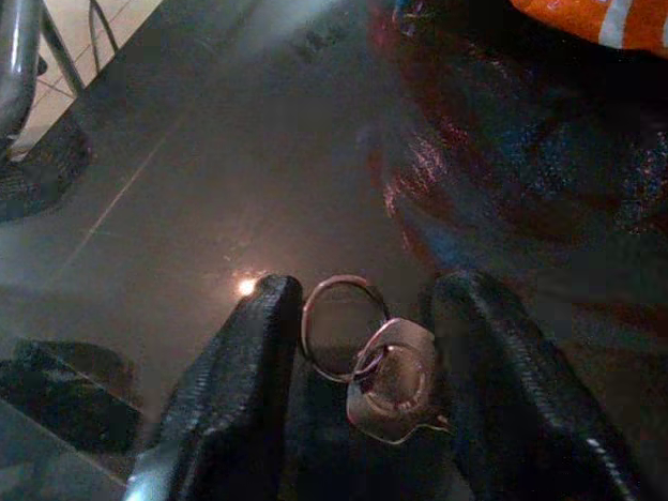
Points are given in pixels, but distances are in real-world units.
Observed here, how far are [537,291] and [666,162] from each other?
60 millimetres

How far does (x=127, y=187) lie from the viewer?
0.453 feet

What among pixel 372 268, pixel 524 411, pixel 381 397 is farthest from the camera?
pixel 372 268

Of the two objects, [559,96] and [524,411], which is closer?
[524,411]

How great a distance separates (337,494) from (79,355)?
0.077 metres

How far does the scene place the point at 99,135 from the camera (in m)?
0.148

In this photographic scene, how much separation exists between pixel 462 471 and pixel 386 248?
0.063m

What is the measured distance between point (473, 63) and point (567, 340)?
10.2 cm

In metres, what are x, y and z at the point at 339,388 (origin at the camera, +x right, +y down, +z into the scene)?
(0.001, 0.035, 0.109)

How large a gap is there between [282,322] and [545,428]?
0.147 ft

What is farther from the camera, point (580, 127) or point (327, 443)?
point (580, 127)

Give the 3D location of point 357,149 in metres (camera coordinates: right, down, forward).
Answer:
(0.008, -0.034, 0.145)

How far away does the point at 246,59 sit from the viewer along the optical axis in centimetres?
16.5

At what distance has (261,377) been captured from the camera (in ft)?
0.215

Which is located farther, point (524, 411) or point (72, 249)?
point (72, 249)

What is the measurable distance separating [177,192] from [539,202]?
112mm

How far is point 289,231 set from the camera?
0.131m

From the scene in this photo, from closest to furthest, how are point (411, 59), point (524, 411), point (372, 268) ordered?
point (524, 411), point (372, 268), point (411, 59)

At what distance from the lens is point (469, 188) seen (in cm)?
13.4

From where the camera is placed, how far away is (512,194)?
0.132m

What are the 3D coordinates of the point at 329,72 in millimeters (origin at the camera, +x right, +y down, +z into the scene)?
(-2, -67, 161)

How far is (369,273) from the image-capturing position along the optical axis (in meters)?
0.124

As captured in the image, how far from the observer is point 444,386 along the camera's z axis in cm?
9.1
